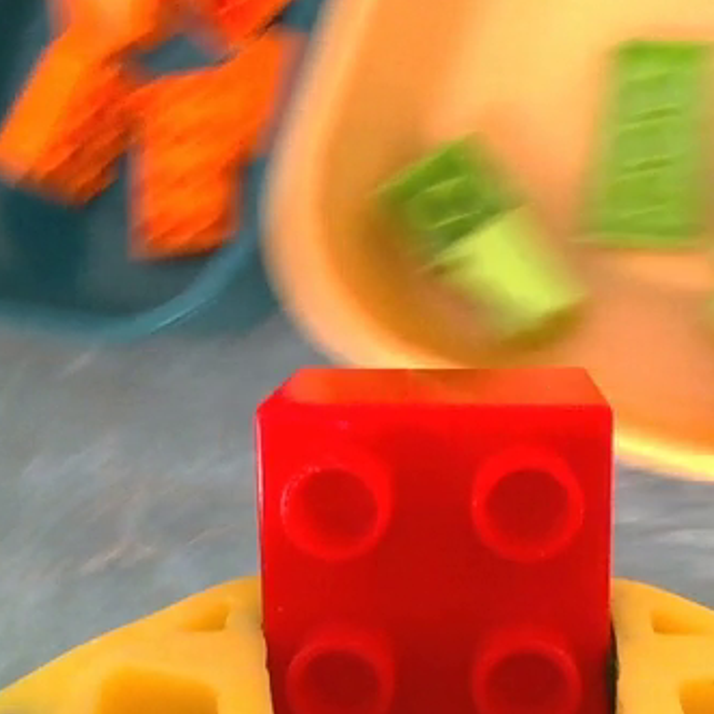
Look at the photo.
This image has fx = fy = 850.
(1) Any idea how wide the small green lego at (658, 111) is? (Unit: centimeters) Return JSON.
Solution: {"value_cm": 3.0}
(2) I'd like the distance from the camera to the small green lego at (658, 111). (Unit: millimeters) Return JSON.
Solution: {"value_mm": 252}
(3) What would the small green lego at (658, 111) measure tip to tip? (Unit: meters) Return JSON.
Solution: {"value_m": 0.064}
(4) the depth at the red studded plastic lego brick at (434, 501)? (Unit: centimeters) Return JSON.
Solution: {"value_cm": 6.9}
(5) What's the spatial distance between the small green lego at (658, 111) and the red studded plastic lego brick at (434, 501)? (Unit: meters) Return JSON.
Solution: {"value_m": 0.207}
